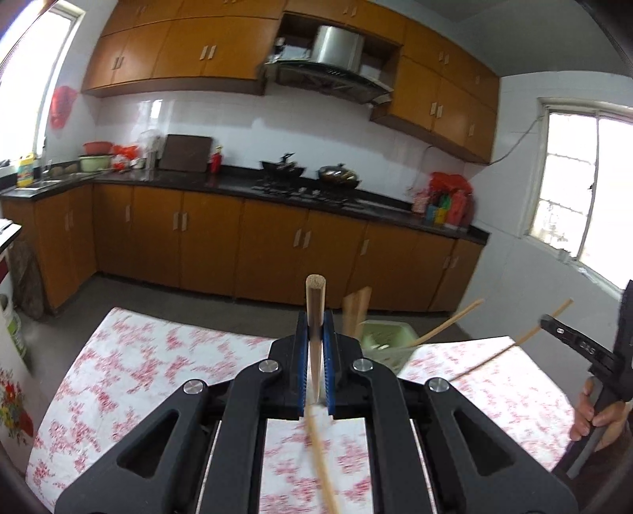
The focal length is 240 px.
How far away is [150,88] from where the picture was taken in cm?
121.7

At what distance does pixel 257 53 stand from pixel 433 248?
179.6cm

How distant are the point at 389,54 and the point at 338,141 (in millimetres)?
895

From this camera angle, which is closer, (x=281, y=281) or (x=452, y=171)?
(x=281, y=281)

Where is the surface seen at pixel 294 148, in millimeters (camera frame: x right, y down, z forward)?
(-160, -833, 1735)

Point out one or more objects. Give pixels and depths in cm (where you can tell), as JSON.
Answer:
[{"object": "wooden chopstick", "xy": [315, 301], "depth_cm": 10.5}, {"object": "green perforated holder", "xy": [386, 346]}]

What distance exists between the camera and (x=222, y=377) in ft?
1.137

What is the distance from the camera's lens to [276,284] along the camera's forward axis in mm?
1536

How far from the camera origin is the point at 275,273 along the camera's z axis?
149.9cm

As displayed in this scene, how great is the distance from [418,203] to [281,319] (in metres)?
1.488

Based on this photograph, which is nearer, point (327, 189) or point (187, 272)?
point (187, 272)

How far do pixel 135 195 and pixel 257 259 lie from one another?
88.9 cm

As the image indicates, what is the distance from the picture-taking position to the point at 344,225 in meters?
1.449

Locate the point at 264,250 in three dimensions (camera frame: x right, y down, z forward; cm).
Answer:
(-30.2, -3.8, 142.9)

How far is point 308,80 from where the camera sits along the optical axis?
1.361m

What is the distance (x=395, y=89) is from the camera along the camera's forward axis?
133.0 cm

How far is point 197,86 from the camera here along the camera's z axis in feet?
4.267

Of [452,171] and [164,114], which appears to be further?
[452,171]
